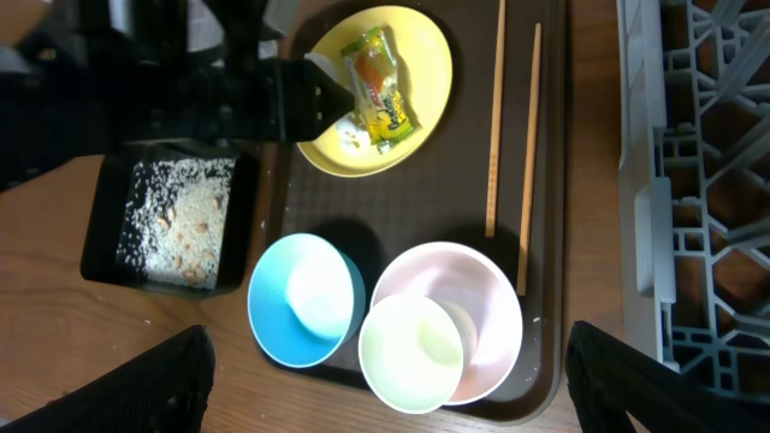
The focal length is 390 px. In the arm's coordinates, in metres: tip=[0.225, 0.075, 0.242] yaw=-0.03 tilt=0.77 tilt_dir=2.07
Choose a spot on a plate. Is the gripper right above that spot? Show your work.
Plate: at (413, 31)
Going straight down, the gripper lands at: (511, 321)
Error right in the image ≈ -0.081 m
Error up in the image ≈ 0.277 m
Image right, in the arm's axes = (cos(yaw), sin(yaw)) = (cos(-0.03), sin(-0.03)) = (1.000, -0.030)
Image up, in the arm's axes = (-sin(yaw), cos(yaw)) = (0.030, 1.000)
Move = error right × image right + error up × image up = -0.081 × (1.000, -0.030) + 0.277 × (0.030, 1.000) = (-0.073, 0.279) m
Goal = tip + move = (0.225, 0.075) + (-0.073, 0.279) = (0.152, 0.354) m
Distance to move = √((-0.073)² + 0.279²) = 0.288 m
Lined up (within 0.02 m)? 0.288 ≥ 0.02, so no
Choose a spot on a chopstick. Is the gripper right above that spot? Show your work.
Chopstick: at (538, 30)
Going straight down, the gripper lands at: (511, 321)
Error right in the image ≈ 0.033 m
Error up in the image ≈ 0.247 m
Image right, in the arm's axes = (cos(yaw), sin(yaw)) = (cos(-0.03), sin(-0.03)) = (1.000, -0.030)
Image up, in the arm's axes = (-sin(yaw), cos(yaw)) = (0.030, 1.000)
Move = error right × image right + error up × image up = 0.033 × (1.000, -0.030) + 0.247 × (0.030, 1.000) = (0.040, 0.246) m
Goal = tip + move = (0.225, 0.075) + (0.040, 0.246) = (0.265, 0.321) m
Distance to move = √(0.040² + 0.246²) = 0.249 m
Lined up (within 0.02 m)? 0.249 ≥ 0.02, so no
